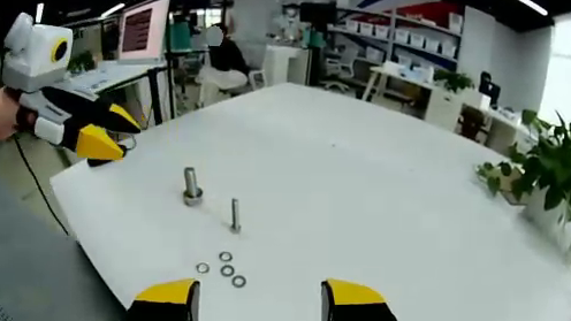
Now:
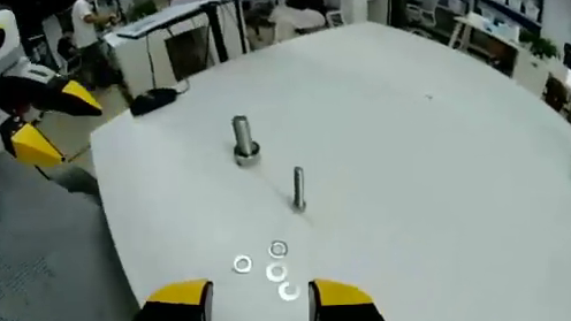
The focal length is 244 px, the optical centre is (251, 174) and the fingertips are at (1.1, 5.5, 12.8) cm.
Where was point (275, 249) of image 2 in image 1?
[223, 257]
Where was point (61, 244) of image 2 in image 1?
[48, 262]
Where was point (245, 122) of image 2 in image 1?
[193, 172]
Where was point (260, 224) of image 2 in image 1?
[210, 242]
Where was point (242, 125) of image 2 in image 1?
[190, 175]
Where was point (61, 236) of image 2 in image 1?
[47, 256]
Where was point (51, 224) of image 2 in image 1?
[38, 246]
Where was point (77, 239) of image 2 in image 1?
[58, 262]
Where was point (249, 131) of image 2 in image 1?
[195, 179]
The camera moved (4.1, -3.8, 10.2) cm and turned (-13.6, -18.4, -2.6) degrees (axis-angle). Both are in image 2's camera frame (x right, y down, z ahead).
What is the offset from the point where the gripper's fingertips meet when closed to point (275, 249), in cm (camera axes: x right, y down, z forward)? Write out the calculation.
Same point in image 1: (223, 257)
Lens distortion: small
Without the rotation = (223, 257) rotated by (13.6, 18.4, 2.6) degrees = (300, 197)
Parallax in y = 197 - 249 = -52 px
Pixels from centre = 197 - 174 = 23 px
Depth = (focal length · move down - pixels from centre · move ahead) / parallax = (244 · (-3.8) - 23 · 10.2) / (-52) = (-927.2 - 234.6) / (-52) = -1161.8 / (-52) = 22.3 cm
Right of the camera ≈ 2.3 cm
Down from the camera ≈ 7.1 cm
From the fingertips = (right, down, depth) - fingertips = (2.3, 7.1, 22.3) - (1.1, 5.5, 12.8) = (1.2, 1.6, 9.5) cm
Between the fingers? no
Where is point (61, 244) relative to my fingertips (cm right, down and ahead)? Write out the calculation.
Same point in image 1: (48, 262)
Lens distortion: too large to triangulate
Depth by eye ≈ 21.3 cm
Right of the camera ≈ -22.4 cm
Down from the camera ≈ 8.3 cm
From the fingertips = (right, down, depth) - fingertips = (-22.4, 8.3, 21.3) - (1.1, 5.5, 12.8) = (-23.5, 2.8, 8.5) cm
Between the fingers? no
